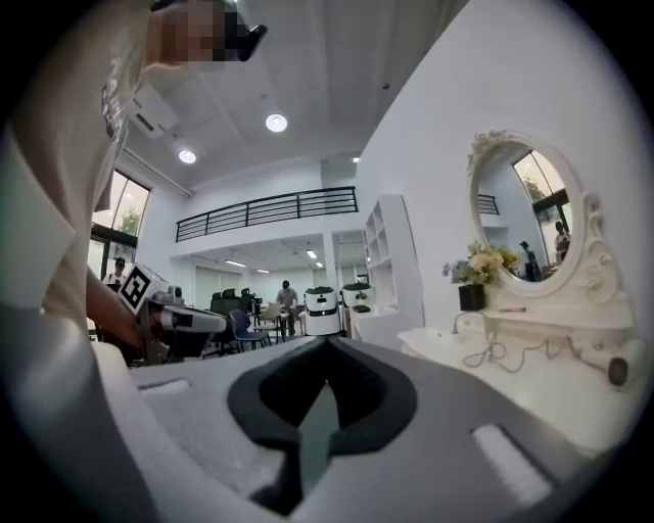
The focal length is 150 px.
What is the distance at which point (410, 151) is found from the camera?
115.9 cm

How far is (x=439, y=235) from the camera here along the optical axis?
996 millimetres

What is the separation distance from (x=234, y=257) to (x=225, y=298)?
10.454 feet

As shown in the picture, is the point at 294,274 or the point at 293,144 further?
the point at 294,274

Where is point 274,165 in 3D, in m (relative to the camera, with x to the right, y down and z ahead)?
(-1.768, -3.063, 4.515)

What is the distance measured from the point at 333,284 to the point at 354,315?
1.890 m

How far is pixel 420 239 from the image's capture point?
51.03 inches

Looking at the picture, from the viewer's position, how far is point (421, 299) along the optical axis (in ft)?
4.329

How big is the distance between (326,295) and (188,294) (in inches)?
226.58

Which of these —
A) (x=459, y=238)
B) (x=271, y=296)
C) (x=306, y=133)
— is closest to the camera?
(x=459, y=238)

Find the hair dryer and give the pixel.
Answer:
(612, 370)

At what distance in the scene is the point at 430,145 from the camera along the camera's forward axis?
33.95 inches

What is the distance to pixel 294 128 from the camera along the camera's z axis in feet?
12.237

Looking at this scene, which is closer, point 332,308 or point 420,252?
point 420,252

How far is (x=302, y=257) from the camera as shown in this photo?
5313 millimetres

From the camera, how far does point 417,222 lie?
1304 millimetres

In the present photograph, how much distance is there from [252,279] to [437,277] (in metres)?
6.118

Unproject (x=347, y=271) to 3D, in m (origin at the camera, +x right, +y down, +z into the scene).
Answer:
(0.655, 0.415, 4.979)
